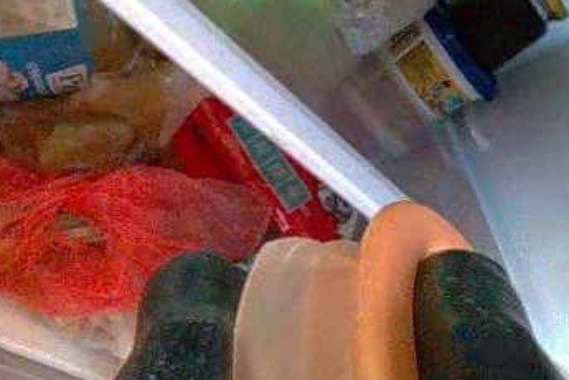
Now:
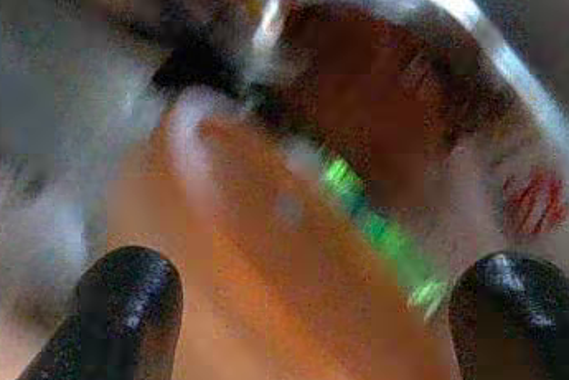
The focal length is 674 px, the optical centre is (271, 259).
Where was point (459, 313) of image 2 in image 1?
on the gripper
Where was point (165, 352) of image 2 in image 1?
on the gripper
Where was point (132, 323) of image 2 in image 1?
on the gripper
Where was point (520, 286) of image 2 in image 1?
on the gripper
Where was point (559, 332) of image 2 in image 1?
on the gripper
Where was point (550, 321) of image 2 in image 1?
on the gripper
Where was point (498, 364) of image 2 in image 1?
on the gripper
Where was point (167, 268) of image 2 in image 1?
on the gripper
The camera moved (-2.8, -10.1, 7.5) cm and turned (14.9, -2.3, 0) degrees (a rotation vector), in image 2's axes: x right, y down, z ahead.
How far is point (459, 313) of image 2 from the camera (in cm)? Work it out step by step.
In image 1: it moves with the camera, so can't triangulate
Depth ≈ 10.4 cm
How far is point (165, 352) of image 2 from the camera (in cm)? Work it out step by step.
In image 1: it moves with the camera, so can't triangulate
Depth ≈ 8.7 cm
